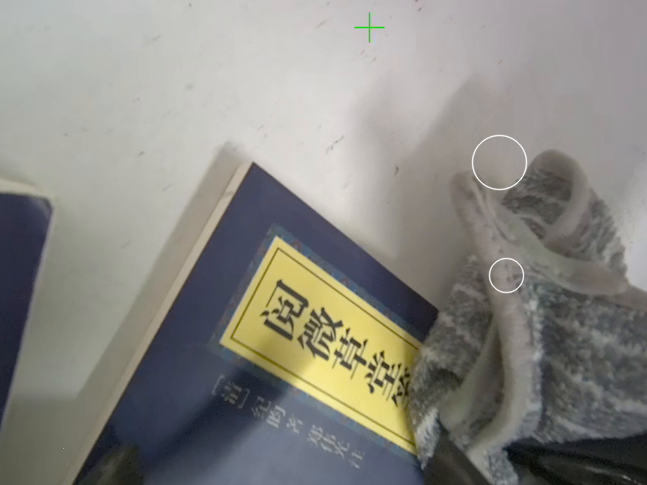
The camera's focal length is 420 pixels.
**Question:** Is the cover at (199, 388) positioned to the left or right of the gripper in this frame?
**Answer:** Should be left.

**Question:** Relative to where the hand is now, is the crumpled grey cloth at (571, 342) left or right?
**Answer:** Hmm, right.

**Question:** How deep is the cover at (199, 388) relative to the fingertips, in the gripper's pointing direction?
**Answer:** 0.8 in ahead.

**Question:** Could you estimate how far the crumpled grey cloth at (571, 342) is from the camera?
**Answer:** About 5.1 in.

